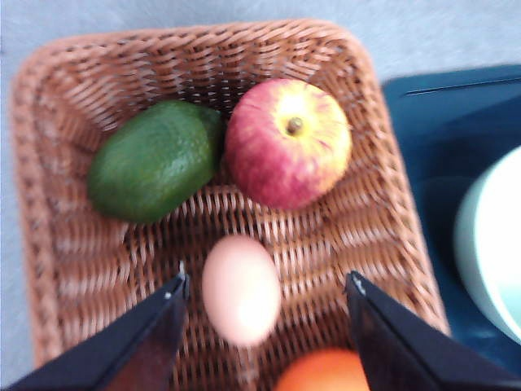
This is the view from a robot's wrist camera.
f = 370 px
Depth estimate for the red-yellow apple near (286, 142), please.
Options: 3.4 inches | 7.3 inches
7.3 inches
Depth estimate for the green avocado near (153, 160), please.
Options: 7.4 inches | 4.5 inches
7.4 inches
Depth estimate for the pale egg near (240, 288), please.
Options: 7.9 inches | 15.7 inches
7.9 inches
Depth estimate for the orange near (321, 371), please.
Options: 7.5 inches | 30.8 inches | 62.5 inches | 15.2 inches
7.5 inches
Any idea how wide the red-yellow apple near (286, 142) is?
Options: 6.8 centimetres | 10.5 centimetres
6.8 centimetres
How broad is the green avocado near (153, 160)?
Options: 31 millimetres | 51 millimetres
51 millimetres
